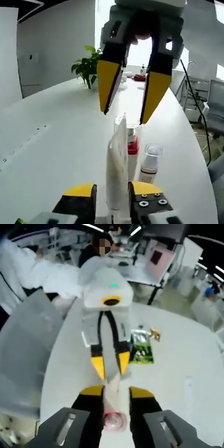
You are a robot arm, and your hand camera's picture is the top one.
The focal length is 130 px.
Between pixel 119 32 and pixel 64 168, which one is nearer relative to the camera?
pixel 119 32

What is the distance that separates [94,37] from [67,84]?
1521 mm

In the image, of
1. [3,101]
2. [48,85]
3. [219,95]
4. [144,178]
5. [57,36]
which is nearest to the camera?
[144,178]

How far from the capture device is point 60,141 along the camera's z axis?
15.80 inches

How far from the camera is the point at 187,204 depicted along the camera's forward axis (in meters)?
0.185

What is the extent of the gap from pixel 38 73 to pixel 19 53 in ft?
3.549

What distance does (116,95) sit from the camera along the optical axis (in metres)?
0.862

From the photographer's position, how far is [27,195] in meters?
0.203

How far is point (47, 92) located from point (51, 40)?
7.337ft

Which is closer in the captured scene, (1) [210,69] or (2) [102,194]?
(2) [102,194]

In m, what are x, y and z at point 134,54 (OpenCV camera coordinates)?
(0.413, -1.093, 2.239)

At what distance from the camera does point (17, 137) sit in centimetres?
41.1

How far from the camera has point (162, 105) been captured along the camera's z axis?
2.313ft

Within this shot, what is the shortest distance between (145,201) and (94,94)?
864 millimetres

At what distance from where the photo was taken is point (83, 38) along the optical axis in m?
2.291

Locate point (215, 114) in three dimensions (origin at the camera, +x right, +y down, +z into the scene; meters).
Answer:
(1.459, -0.009, 1.392)

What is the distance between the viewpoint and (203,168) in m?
0.273

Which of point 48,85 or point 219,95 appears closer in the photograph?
point 219,95

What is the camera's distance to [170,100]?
2.618 feet

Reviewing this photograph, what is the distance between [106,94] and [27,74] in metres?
3.755

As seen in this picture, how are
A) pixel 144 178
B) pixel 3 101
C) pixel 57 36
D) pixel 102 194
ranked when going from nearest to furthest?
1. pixel 144 178
2. pixel 102 194
3. pixel 3 101
4. pixel 57 36

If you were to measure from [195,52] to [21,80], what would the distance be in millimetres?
4318

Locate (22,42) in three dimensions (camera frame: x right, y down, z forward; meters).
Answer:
(-2.514, -2.032, 2.587)
